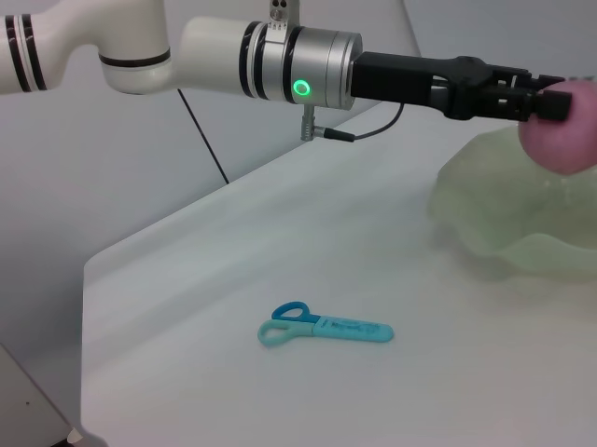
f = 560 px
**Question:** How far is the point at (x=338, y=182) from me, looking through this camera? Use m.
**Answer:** Roughly 0.708 m

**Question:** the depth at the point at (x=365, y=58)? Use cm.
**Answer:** Roughly 40.0 cm

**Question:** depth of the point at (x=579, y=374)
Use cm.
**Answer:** Roughly 32.8 cm

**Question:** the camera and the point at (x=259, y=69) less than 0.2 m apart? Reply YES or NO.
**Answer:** NO

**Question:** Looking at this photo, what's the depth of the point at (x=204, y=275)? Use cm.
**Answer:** Roughly 63.1 cm

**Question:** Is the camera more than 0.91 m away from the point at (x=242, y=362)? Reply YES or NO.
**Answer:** NO

